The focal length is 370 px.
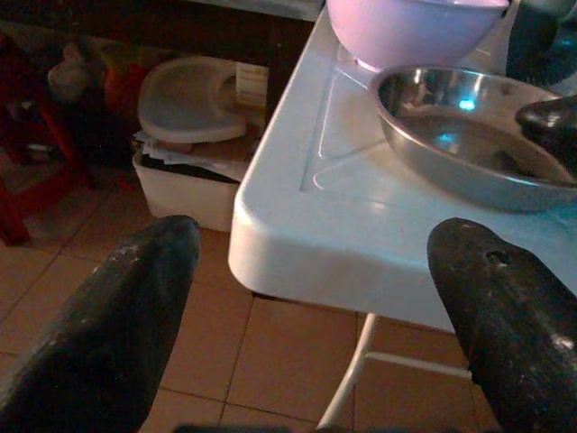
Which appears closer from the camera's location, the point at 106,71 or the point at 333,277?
the point at 333,277

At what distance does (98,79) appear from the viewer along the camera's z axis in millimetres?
1078

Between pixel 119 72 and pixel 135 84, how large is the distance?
0.177ft

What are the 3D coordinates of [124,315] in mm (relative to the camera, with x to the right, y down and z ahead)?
(-28, 17, 62)

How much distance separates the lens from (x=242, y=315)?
35.57 inches

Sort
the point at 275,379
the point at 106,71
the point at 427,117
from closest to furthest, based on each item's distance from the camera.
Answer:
the point at 427,117
the point at 275,379
the point at 106,71

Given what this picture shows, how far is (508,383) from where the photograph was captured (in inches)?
2.58

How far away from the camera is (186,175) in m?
0.911

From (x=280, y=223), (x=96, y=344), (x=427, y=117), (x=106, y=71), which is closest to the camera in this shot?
(x=96, y=344)

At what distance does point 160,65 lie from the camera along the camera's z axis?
3.603 ft

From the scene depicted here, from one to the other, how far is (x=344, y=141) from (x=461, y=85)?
0.103 m

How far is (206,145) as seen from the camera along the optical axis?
0.932m

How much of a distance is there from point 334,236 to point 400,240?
2.9cm

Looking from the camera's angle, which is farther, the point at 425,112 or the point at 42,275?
the point at 42,275

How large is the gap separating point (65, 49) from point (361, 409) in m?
1.207

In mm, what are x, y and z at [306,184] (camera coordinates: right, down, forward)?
(8, -16, 181)

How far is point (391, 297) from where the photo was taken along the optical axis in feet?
0.544

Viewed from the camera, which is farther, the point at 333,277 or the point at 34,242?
the point at 34,242

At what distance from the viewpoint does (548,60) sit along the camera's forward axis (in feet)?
1.007

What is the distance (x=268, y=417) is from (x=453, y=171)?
0.749m

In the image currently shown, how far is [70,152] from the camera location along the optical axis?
3.315 ft

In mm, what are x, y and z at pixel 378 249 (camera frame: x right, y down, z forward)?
(36, 14, 155)

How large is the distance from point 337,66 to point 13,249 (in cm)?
102.4
